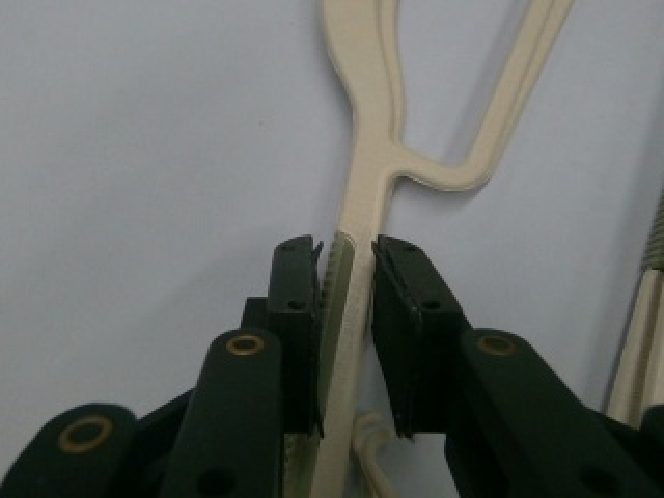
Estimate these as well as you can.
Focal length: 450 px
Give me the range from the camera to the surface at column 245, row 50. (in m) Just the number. 0.139
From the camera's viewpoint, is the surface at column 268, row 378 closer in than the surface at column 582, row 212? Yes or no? yes
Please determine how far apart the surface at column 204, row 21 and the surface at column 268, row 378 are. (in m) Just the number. 0.126
